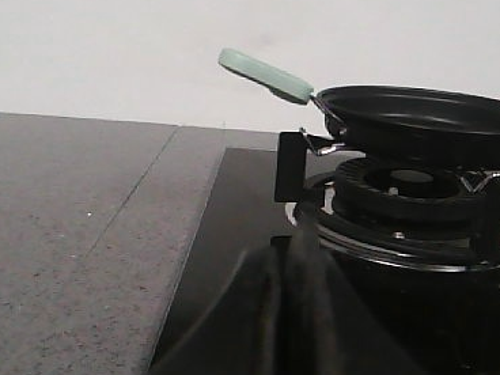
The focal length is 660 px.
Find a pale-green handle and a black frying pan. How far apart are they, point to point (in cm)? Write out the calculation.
Pale-green handle: pixel (284, 86), depth ≈ 40.6 cm
Black frying pan: pixel (432, 135), depth ≈ 38.8 cm
Difference across the image ≈ 9.2 cm
Depth difference = 40.6 - 38.8 = 1.8 cm
Straight-line distance = sqrt(difference across the image^2 + depth difference^2) = sqrt(9.2^2 + 1.8^2) = 9.4 cm
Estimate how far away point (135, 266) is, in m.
0.39
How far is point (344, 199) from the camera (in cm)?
45.4
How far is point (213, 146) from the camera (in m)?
0.67
